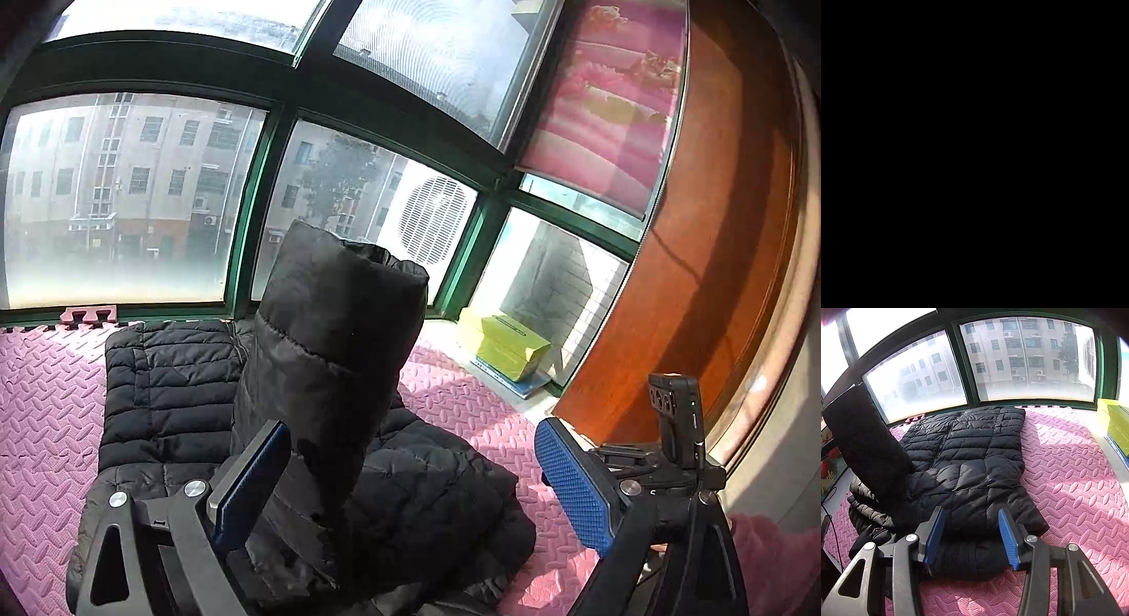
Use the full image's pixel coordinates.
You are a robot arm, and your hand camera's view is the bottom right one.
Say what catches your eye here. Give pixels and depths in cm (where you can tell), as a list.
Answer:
- window (1029, 360)
- yellow box (1124, 429)
- pink foam mat (1076, 488): 21.1 cm
- jacket (970, 459)

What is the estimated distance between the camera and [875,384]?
508mm

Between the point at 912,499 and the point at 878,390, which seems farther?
the point at 878,390

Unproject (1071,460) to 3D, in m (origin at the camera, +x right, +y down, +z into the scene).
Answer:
(0.203, -0.006, 0.260)

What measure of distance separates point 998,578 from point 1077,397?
615 mm

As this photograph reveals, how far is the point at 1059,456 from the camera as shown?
27.4cm

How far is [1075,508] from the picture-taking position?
0.19 metres

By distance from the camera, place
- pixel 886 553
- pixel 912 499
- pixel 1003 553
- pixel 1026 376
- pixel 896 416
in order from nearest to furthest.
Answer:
pixel 886 553
pixel 1003 553
pixel 912 499
pixel 1026 376
pixel 896 416

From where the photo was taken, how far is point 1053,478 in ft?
0.79

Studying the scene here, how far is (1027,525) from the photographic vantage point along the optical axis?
15.4 centimetres

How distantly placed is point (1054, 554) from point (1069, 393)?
575mm

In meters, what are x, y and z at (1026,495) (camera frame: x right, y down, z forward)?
(0.069, 0.044, 0.184)

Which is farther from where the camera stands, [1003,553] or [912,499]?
[912,499]

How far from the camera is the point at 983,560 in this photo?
0.14m

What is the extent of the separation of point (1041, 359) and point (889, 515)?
23.07 inches

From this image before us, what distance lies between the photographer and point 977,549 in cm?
14.6

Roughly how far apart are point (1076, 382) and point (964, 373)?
1.352 ft

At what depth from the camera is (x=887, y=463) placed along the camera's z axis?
21.6 centimetres
